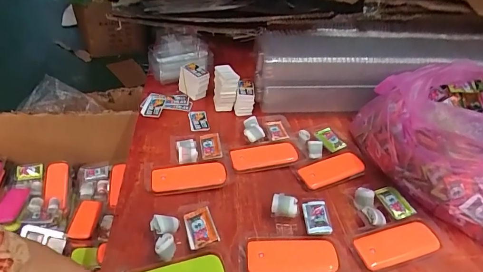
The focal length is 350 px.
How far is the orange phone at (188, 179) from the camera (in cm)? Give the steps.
Opposite edges: (150, 182), (226, 172)
Actual span across the line of sight ≈ 10.8 cm
Span in the image = √((226 − 150)² + (182 − 172)²) = 77 px
Distance = focal length × actual span / span in the image = 350 × 10.8 / 77 = 49.1 cm
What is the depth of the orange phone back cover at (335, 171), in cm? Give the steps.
Opposite edges: (302, 180), (361, 160)
Actual span across the line of sight ≈ 9.6 cm
Span in the image = √((361 − 302)² + (180 − 160)²) = 62 px
Distance = focal length × actual span / span in the image = 350 × 9.6 / 62 = 54.2 cm
